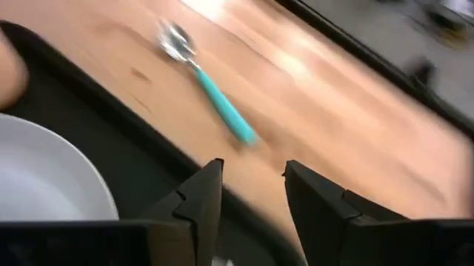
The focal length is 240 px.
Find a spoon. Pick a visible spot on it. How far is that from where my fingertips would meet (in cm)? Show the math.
Where the fingertips would meet: pixel (259, 173), depth ≈ 10.9 cm
Spoon: pixel (211, 89), depth ≈ 30.5 cm
Ahead = object depth − fingertip depth = 30.5 − 10.9 = 19.6 cm
Right of the fingertips ≈ -4.1 cm
Down from the fingertips ≈ -7.3 cm
Distance = √(ahead² + right² + down²) = √(19.6² + (-4.1)² + (-7.3)²) = 21.3 cm
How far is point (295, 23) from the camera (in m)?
0.414
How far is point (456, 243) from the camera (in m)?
0.035
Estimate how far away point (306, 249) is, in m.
0.085
